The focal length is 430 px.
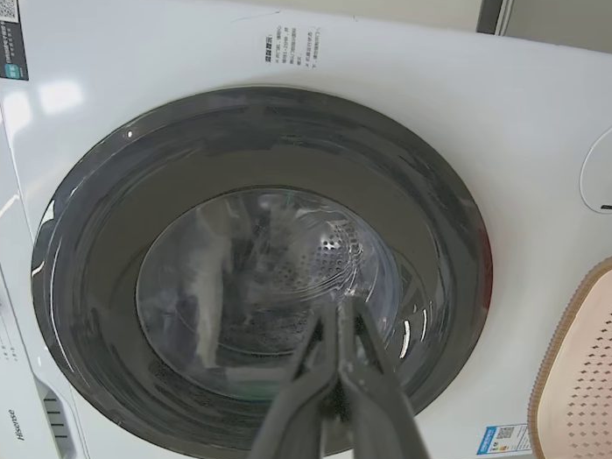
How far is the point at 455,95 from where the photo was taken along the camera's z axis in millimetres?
412

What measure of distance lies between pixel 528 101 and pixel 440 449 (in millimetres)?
540

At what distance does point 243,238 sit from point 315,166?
0.473 ft

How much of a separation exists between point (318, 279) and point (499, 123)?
27.9cm

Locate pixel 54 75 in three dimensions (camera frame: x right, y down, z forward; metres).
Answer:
(-0.229, -0.140, 0.406)

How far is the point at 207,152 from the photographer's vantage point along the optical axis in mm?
404

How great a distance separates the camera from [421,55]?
397 mm

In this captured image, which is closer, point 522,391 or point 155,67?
point 155,67

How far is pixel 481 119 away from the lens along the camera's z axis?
0.42 m

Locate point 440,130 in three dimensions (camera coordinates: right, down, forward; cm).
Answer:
(13.6, -9.9, 42.4)

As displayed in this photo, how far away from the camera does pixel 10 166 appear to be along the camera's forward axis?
446 millimetres

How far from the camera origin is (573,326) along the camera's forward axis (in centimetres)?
48.4

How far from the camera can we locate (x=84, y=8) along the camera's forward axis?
0.38m

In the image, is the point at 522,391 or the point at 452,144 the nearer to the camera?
the point at 452,144

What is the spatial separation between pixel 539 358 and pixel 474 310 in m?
0.18

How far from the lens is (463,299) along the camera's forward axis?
0.49 metres

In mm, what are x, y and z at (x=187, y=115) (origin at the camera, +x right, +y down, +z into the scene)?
(-100, -97, 377)

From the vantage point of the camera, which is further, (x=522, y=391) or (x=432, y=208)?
(x=522, y=391)

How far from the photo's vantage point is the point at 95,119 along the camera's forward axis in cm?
42.3

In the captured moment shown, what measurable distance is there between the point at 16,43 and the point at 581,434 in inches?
29.04

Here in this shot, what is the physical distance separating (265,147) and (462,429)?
53.3 centimetres
